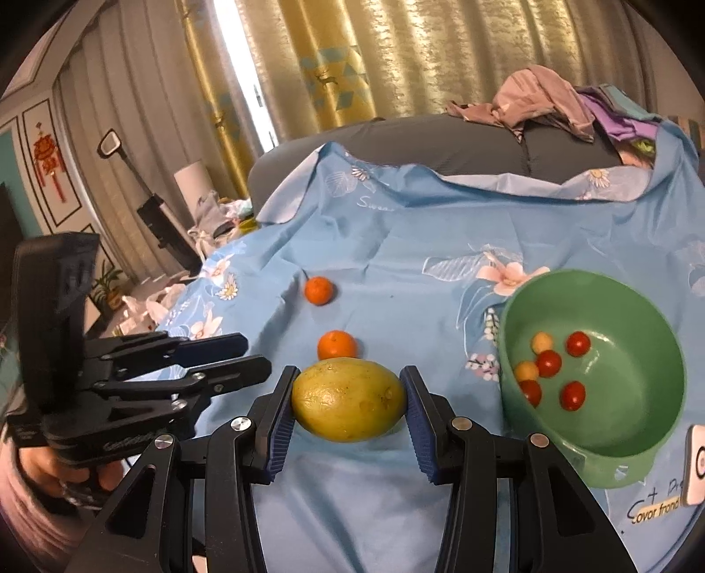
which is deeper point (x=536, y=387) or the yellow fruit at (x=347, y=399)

Point (x=536, y=387).

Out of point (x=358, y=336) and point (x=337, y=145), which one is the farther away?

Point (x=337, y=145).

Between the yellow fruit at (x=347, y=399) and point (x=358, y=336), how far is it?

Approx. 9.8in.

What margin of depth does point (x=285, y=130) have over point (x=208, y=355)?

Approx. 30.1in.

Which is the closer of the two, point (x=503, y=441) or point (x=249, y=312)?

Point (x=503, y=441).

